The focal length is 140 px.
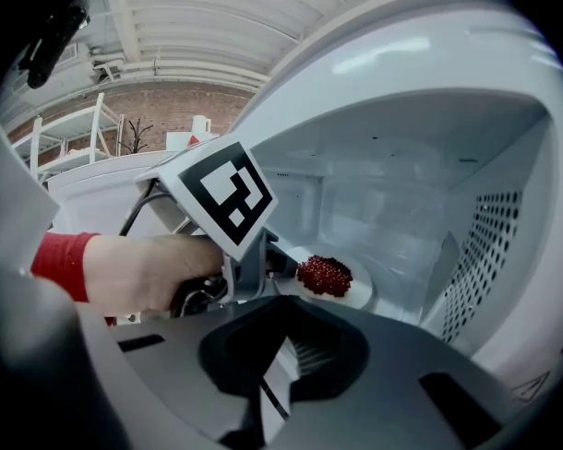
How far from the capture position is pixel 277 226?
1.050 feet

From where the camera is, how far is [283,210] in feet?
1.05

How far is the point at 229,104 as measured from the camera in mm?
1609

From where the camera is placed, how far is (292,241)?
347 millimetres

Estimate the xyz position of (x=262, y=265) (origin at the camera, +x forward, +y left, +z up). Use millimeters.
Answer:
(124, 17, -37)

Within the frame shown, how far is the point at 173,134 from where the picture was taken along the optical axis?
980 mm

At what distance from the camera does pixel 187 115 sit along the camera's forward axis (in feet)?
4.56

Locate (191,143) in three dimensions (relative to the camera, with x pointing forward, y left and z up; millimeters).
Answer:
(1091, 866, 783)

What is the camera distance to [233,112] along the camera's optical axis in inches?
66.18

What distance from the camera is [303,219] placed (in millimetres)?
354

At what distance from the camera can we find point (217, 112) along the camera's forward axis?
1.57 m

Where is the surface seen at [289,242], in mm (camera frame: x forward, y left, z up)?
(342, -19, -42)
